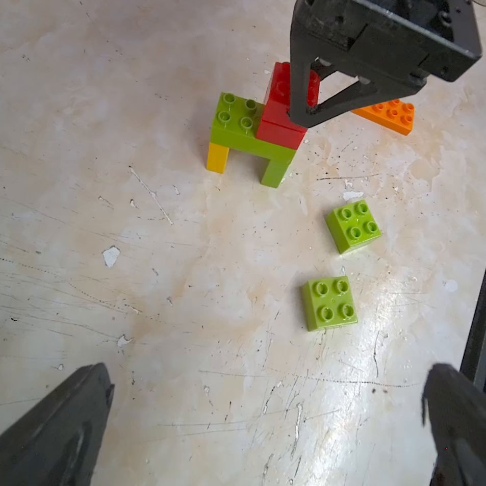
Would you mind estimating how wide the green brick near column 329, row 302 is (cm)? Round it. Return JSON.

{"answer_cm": 4}

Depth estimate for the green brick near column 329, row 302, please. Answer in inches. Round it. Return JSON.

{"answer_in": 10}

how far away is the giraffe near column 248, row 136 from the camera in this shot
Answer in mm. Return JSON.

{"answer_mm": 243}

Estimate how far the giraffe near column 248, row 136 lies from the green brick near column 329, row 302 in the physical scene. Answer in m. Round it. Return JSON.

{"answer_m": 0.12}

